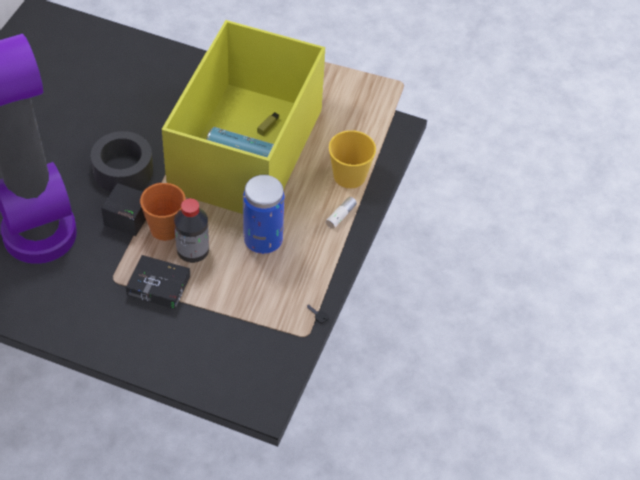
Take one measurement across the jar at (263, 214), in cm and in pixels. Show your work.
Actual size ≈ 6.7 cm
Endpoints: (244, 214), (283, 214)
Size in pixels = 283 − 244 = 39 px
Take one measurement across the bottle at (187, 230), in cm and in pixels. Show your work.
Actual size ≈ 5.9 cm
Endpoints: (175, 232), (208, 229)
Size in pixels = √((208 − 175)² + (232 − 229)²) = 33 px
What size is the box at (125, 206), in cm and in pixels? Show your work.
Actual size ≈ 7.7 cm
Endpoints: (118, 229), (132, 188)
Size in pixels = √((132 − 118)² + (229 − 188)²) = 43 px
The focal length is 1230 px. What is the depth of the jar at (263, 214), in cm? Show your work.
Depth = focal length × actual size / size in pixels = 1230 × 6.7 / 39 = 211.3 cm
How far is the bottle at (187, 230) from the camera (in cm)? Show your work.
Depth = focal length × actual size / size in pixels = 1230 × 5.9 / 33 = 219.9 cm
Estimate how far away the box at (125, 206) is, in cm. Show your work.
Depth = focal length × actual size / size in pixels = 1230 × 7.7 / 43 = 220.3 cm
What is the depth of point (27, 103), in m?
1.970
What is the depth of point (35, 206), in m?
2.086
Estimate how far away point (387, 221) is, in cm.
313.3
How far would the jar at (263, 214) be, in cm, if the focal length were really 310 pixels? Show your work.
Depth = focal length × actual size / size in pixels = 310 × 6.7 / 39 = 53.3 cm
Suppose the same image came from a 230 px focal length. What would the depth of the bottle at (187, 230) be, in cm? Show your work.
Depth = focal length × actual size / size in pixels = 230 × 5.9 / 33 = 41.1 cm
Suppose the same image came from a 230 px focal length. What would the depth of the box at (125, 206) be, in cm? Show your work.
Depth = focal length × actual size / size in pixels = 230 × 7.7 / 43 = 41.2 cm
